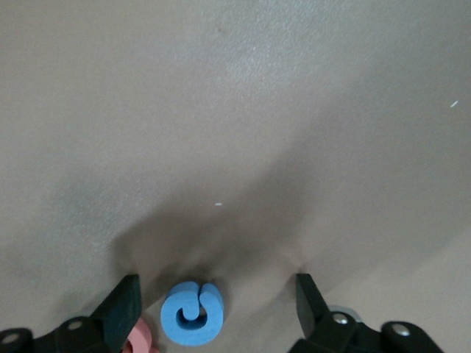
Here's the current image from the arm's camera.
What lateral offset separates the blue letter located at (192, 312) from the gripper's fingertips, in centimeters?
Left by 1.2 centimeters.
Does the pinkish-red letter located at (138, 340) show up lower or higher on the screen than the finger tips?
Lower.
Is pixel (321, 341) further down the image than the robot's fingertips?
Yes.
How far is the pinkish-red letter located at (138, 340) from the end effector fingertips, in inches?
2.0 inches.
